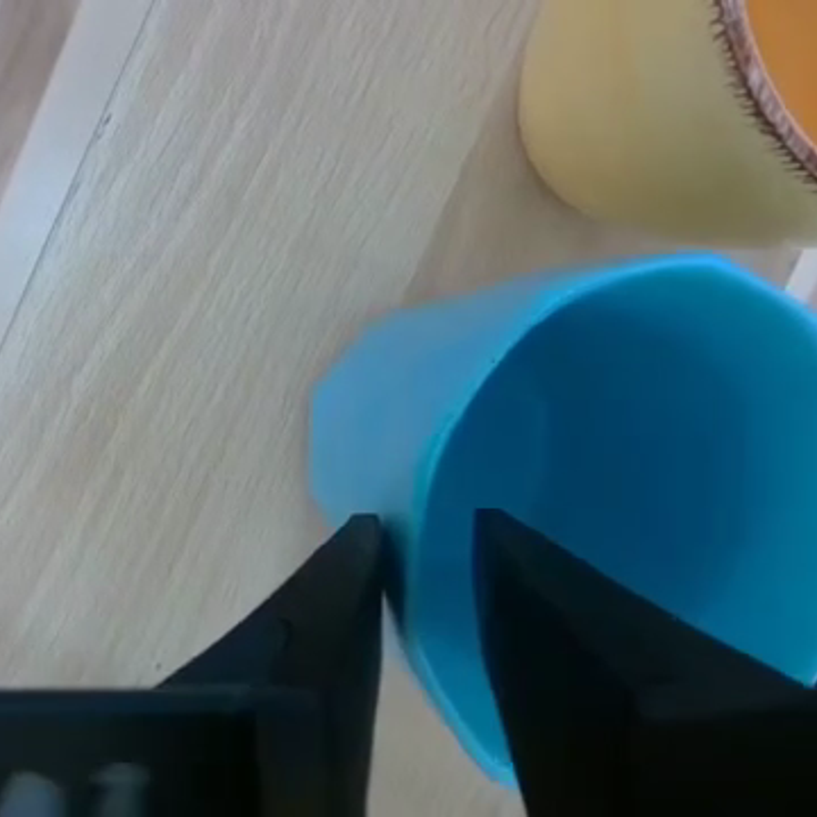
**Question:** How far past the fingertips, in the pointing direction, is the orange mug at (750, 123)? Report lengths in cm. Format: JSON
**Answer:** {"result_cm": 1.8}

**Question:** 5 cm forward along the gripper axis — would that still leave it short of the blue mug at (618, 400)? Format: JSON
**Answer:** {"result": true}

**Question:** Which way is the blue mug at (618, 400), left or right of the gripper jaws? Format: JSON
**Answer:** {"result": "right"}

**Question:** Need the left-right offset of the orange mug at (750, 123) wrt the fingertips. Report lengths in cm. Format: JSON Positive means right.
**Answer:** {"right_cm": 4.7}

